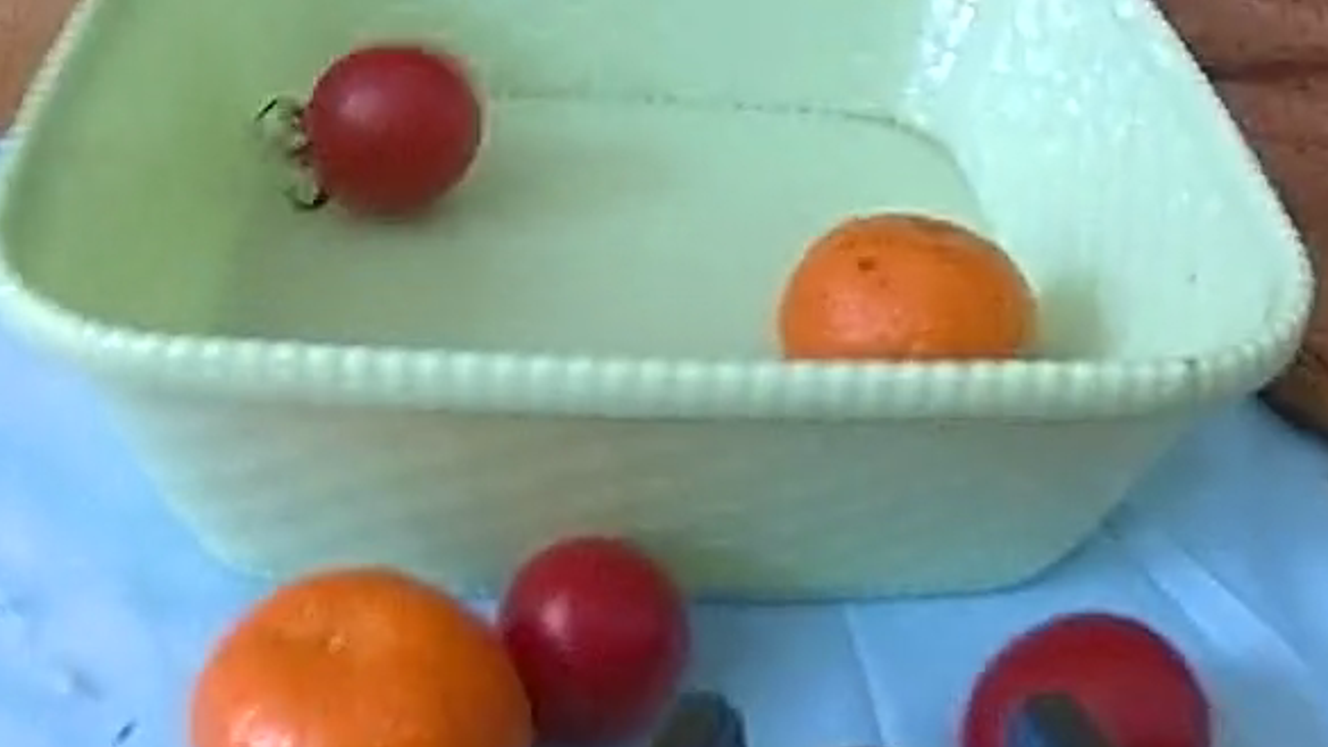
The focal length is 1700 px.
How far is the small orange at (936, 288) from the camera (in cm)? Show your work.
Real size ≈ 3.5 cm
Opposite edges: (784, 288), (1029, 288)
Size in the image = 1029 − 784 = 245 px
Depth = focal length × real size ÷ size in the image = 1700 × 3.5 ÷ 245 = 24.3 cm
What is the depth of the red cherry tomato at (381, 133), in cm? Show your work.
Real size ≈ 3.0 cm
Opposite edges: (339, 56), (426, 213)
Size in the image = √((426 − 339)² + (213 − 56)²) = 179 px
Depth = focal length × real size ÷ size in the image = 1700 × 3.0 ÷ 179 = 28.5 cm
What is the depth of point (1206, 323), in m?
0.231
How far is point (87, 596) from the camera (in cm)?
20.4
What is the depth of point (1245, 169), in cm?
24.2
